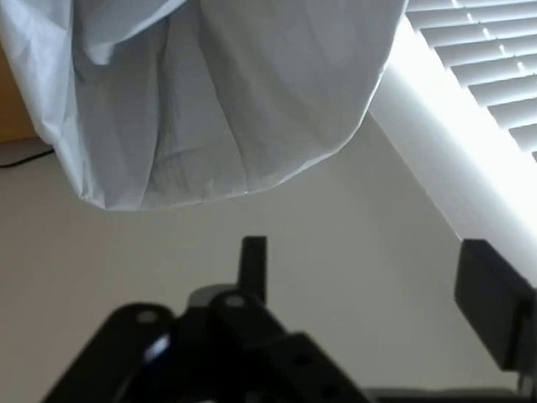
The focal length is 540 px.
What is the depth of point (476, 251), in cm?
15.3
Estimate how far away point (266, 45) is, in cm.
40.3
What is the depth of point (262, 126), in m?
0.393
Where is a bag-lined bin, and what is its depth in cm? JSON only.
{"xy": [288, 89], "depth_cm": 39.5}
